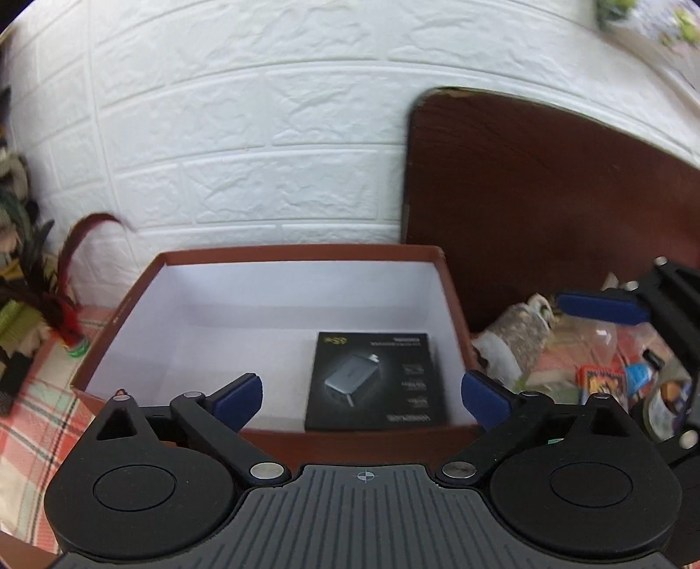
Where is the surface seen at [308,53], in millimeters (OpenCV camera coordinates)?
(-45, -198, 209)

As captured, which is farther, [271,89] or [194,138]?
[194,138]

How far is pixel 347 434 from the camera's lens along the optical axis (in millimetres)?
157

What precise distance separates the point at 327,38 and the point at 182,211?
8.86 inches

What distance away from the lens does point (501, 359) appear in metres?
0.269

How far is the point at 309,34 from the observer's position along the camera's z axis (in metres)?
0.198

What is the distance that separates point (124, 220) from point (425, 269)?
34.9 centimetres

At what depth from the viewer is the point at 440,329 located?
26.8 centimetres

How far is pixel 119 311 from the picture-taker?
0.759 ft

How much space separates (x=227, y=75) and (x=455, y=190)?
0.747ft

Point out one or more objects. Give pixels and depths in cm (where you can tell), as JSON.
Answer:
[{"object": "black product carton", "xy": [377, 381], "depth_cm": 25.7}, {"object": "dark wooden board", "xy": [547, 196], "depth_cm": 26.3}, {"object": "feathered decoration", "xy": [48, 281]}, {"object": "plaid cloth", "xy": [27, 419]}]

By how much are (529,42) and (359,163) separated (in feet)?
0.642

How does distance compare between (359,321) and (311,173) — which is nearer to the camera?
(311,173)

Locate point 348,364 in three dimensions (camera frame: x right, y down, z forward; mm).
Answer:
(-12, 56, 269)

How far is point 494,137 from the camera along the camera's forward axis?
0.237 m

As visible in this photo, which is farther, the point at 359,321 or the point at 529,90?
the point at 359,321

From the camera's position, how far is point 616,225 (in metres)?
0.270

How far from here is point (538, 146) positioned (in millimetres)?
235
